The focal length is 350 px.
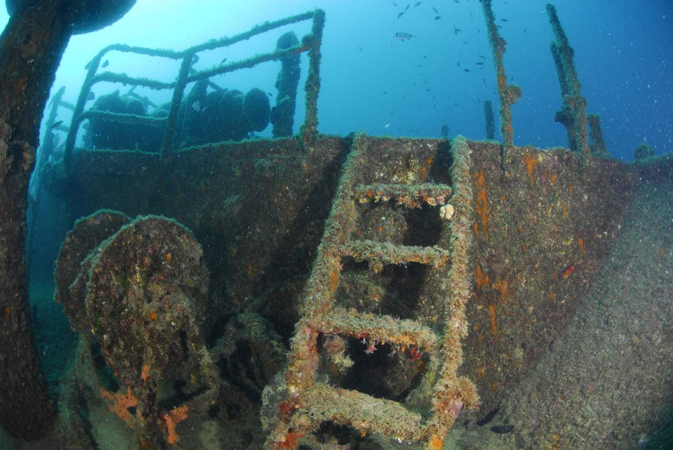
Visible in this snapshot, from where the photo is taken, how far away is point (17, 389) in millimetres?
3141

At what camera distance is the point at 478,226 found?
3510 mm

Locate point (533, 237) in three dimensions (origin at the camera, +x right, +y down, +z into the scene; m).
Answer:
(2.09, 0.13, 3.72)

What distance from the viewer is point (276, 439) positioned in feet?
7.11

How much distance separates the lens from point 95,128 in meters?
9.35

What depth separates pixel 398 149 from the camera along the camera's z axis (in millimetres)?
3785

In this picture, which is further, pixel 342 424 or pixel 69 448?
pixel 69 448

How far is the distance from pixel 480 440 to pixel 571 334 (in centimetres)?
144

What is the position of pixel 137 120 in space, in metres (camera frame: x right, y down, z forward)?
(-3.58, -1.88, 6.30)

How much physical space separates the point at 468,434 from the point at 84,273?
3.90 metres

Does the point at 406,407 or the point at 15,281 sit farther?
the point at 15,281

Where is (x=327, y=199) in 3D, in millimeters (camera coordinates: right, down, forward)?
(-98, -290, 3938)

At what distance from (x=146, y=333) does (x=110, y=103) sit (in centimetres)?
923

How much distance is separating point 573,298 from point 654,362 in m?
0.83

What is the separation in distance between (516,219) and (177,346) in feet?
12.0

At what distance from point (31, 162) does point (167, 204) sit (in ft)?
6.98

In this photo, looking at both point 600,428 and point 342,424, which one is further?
point 600,428

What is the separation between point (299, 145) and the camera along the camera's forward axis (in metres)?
4.19

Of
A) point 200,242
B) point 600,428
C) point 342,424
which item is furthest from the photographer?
point 200,242

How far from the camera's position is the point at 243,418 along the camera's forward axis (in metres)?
3.42

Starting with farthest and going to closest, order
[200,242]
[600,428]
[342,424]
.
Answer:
[200,242] → [600,428] → [342,424]

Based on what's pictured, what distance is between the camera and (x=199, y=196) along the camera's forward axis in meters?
4.80

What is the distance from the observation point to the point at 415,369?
3.38 m
